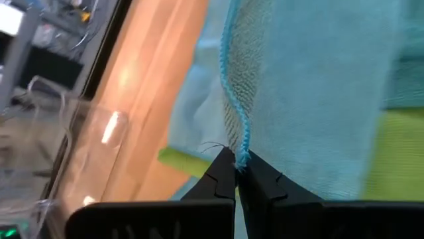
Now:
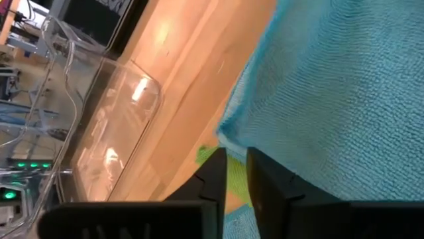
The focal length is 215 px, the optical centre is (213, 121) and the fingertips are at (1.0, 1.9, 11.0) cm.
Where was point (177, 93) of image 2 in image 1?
[140, 117]
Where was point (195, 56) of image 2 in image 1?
[150, 88]
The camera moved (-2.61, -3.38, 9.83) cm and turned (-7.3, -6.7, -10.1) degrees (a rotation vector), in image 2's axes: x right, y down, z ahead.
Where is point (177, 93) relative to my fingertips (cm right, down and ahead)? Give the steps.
Same point in image 1: (140, 117)
Lens distortion: small
With the camera's turn undone = (140, 117) rotated by (7.3, 6.7, 10.1) degrees = (170, 80)
Shift in y = 80 - 93 = -13 px
Pixels from centre = 80 - 121 = -41 px
Depth = (focal length · move down - pixels from centre · move ahead) / shift = (215 · (-3.38) - (-41) · 9.83) / (-13) = (-726.7 - (-403.03)) / (-13) = -323.67 / (-13) = 24.9 cm
Right of the camera = (x - centre x) · depth / focal length = (177 - 213) · 24.9 / 215 = -4.2 cm
Down from the camera = (y - centre y) · depth / focal length = (93 - 121) · 24.9 / 215 = -3.2 cm
From the fingertips = (right, down, depth) - fingertips = (-4.2, -3.2, 24.9) - (1.0, 1.9, 11.0) = (-5.2, -5.1, 13.9) cm
Is that point where the fingertips would close? no
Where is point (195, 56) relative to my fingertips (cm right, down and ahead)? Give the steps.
Same point in image 1: (150, 88)
Lens distortion: small
With the camera's turn undone = (150, 88) rotated by (7.3, 6.7, 10.1) degrees = (184, 52)
Shift in x = 184 - 195 = -11 px
Pixels from centre = 184 - 213 = -29 px
Depth = (focal length · move right - pixels from centre · move ahead) / shift = (215 · (-2.61) - (-29) · 9.83) / (-11) = (-561.15 - (-285.07)) / (-11) = -276.08 / (-11) = 25.1 cm
Right of the camera = (x - centre x) · depth / focal length = (195 - 213) · 25.1 / 215 = -2.1 cm
Down from the camera = (y - centre y) · depth / focal length = (56 - 121) · 25.1 / 215 = -7.6 cm
From the fingertips = (right, down, depth) - fingertips = (-2.1, -7.6, 25.1) - (1.0, 1.9, 11.0) = (-3.1, -9.5, 14.1) cm
Is that point where the fingertips would close? no
